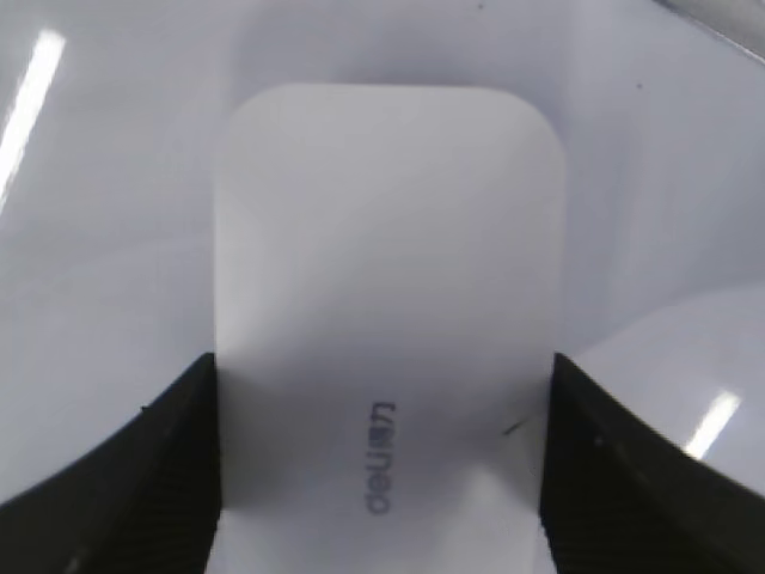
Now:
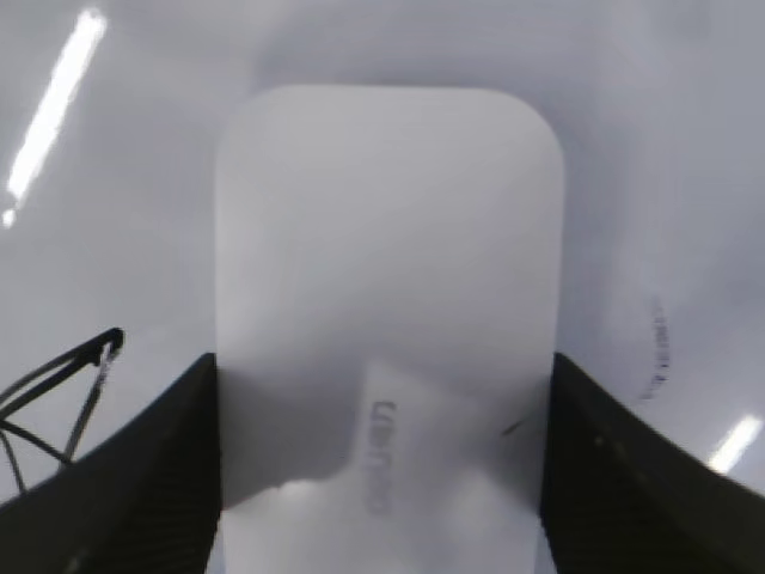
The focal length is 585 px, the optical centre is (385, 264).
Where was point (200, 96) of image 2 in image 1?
out of view
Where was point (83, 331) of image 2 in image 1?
out of view
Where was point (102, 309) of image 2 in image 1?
out of view
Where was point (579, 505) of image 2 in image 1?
on the gripper
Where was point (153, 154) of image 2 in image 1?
out of view
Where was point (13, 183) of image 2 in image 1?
out of view
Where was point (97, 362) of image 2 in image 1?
out of view
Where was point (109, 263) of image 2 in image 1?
out of view
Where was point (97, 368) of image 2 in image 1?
out of view
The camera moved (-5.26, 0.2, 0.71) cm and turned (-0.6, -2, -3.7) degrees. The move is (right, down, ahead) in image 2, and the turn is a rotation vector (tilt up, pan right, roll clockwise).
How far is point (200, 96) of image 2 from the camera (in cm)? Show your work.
Match in image 1: out of view, so can't triangulate
Depth ≈ 12.6 cm
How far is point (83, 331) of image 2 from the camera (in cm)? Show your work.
Match in image 1: out of view, so can't triangulate
Depth ≈ 14.1 cm
